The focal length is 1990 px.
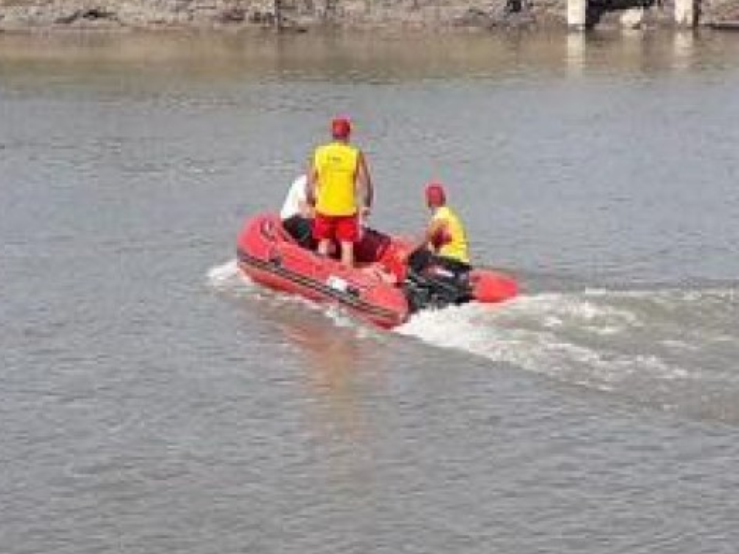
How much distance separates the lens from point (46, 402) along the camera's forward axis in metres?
16.4

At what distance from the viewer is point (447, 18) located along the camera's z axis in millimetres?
56095

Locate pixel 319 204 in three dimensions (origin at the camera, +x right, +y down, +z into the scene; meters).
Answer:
(-0.50, -0.73, 20.02)

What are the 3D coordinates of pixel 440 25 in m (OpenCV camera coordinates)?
(1.98, -7.05, 55.88)

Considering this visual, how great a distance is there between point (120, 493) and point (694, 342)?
559cm

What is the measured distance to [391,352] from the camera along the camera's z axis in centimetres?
1778

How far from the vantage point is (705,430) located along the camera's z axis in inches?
584

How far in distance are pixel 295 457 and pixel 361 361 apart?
292 centimetres

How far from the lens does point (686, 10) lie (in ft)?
177

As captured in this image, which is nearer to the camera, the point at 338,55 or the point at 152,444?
the point at 152,444

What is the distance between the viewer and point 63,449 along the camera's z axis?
15034 millimetres

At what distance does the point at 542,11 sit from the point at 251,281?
36287mm

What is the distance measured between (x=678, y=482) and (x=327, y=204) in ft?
22.9

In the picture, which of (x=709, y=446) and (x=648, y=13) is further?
(x=648, y=13)

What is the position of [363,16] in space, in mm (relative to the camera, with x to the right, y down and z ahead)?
(-179, -7446, 56922)

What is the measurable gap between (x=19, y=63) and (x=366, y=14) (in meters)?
12.5

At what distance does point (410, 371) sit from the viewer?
17078mm

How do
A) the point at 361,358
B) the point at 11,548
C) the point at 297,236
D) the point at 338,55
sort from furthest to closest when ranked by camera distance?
1. the point at 338,55
2. the point at 297,236
3. the point at 361,358
4. the point at 11,548

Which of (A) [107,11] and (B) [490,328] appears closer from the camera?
(B) [490,328]

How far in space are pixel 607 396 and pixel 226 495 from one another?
3457mm

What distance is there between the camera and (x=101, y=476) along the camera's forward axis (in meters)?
14.4

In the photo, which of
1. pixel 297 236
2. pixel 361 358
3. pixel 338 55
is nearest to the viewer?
pixel 361 358

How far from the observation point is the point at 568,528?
13043mm
